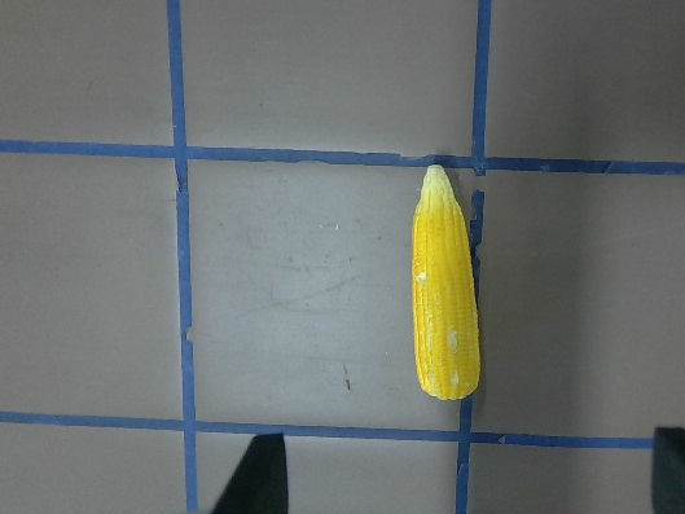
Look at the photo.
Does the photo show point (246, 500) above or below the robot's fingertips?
Point (246, 500) appears below the robot's fingertips in the photo.
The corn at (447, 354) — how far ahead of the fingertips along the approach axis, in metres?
The axial distance from the jaws to the corn at (447, 354) is 0.29 m.
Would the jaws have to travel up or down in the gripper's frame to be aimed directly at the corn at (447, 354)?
For pointing at the corn at (447, 354), the required vertical shift in the tool frame is down.
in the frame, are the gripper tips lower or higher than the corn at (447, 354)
In the frame, the gripper tips appear lower than the corn at (447, 354).
